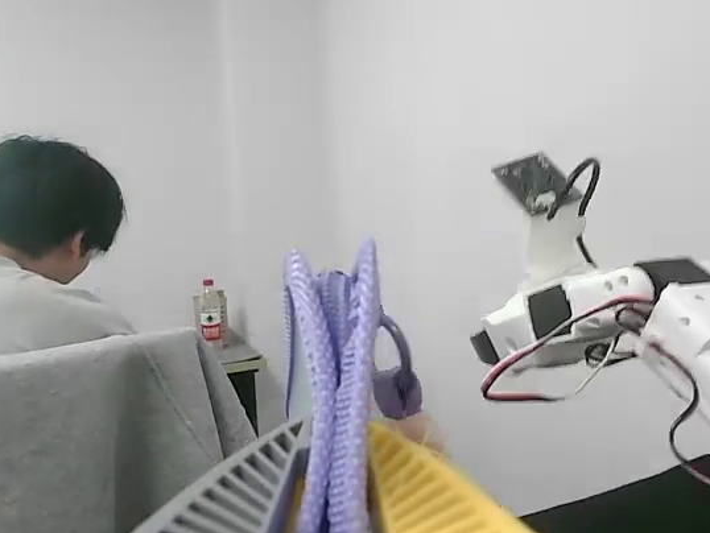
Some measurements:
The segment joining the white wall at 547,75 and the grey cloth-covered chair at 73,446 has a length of 0.953 metres.
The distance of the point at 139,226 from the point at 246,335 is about 0.536 metres.
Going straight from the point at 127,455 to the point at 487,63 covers 1.019 metres.
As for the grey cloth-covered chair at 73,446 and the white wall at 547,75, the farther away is the white wall.
